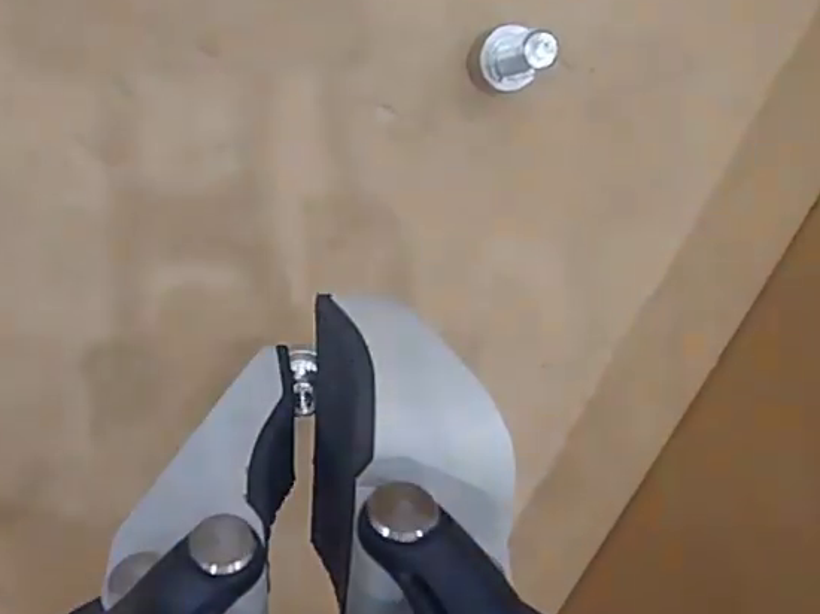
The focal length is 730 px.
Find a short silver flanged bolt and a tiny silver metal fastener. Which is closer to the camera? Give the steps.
Short silver flanged bolt: at (512, 57), depth ≈ 14.3 cm
Tiny silver metal fastener: at (298, 374), depth ≈ 12.1 cm
Depths: 12.1 < 14.3
Closer to the camera: tiny silver metal fastener
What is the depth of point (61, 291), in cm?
15.2
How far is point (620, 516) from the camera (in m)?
0.189
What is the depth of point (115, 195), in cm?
14.8
